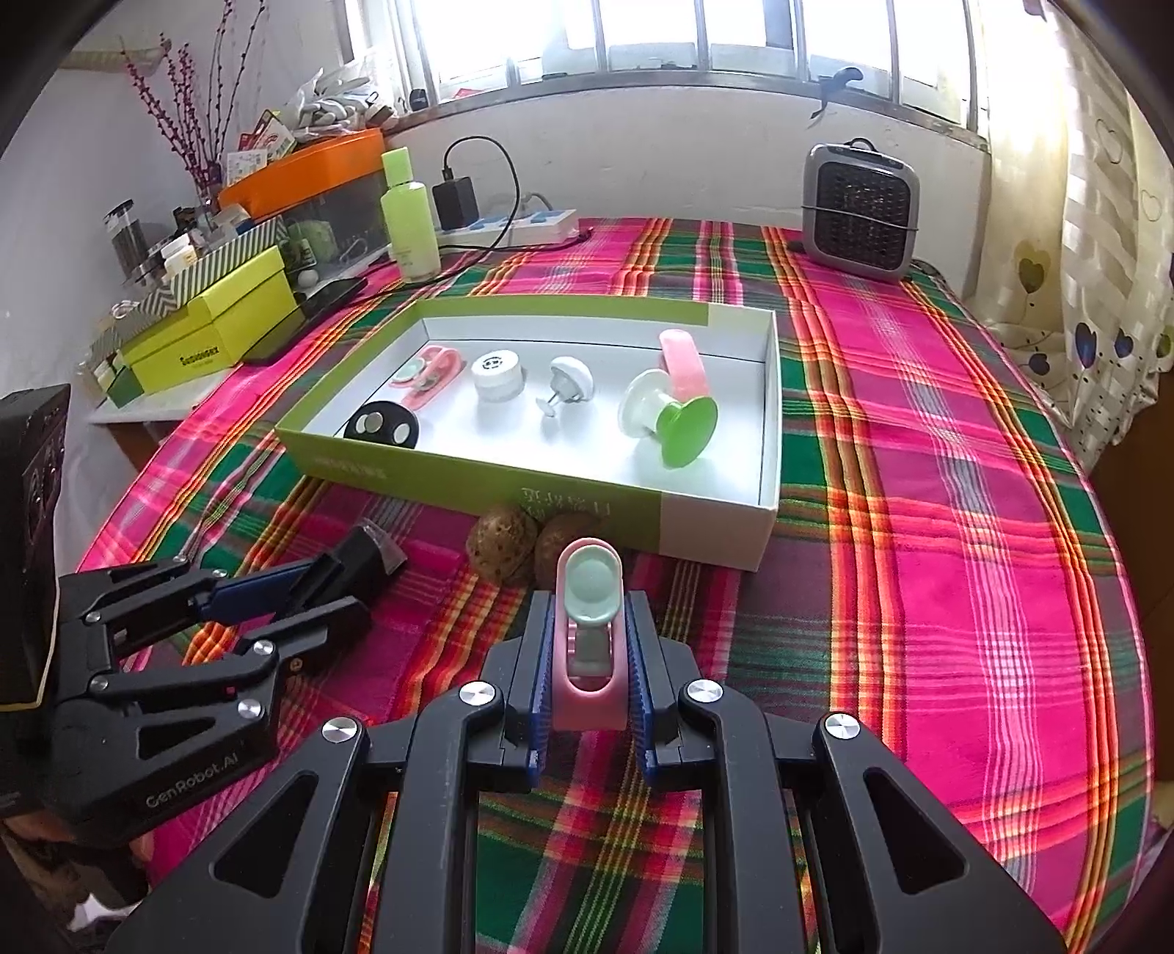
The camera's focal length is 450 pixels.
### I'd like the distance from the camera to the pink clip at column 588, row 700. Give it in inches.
Around 3.9in

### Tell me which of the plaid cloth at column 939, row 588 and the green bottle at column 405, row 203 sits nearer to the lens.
The plaid cloth

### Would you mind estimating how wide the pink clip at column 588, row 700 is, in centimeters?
Around 1.7cm

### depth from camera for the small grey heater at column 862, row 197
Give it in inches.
Around 11.5in

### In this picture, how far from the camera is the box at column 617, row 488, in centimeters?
Around 14.5cm

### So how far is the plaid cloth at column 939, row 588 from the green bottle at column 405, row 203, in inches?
Around 20.4in

